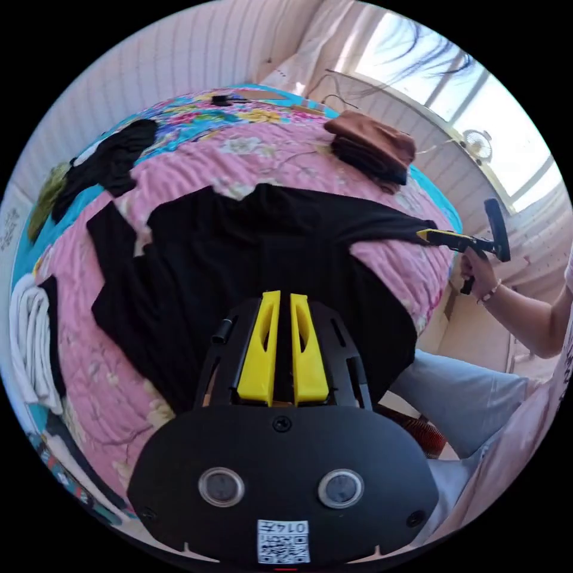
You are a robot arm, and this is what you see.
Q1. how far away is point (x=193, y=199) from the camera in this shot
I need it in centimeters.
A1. Estimated at 30.5 centimeters.

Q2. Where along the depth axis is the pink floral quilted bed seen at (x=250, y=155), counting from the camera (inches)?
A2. Roughly 15.6 inches.

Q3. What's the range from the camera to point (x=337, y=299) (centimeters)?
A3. I'd estimate 32.0 centimeters.

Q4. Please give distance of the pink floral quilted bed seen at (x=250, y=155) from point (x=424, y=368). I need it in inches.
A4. They're about 32.6 inches apart.

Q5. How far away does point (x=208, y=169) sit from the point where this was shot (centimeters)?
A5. Maybe 35.4 centimeters.

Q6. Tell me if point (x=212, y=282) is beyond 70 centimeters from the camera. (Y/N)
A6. N

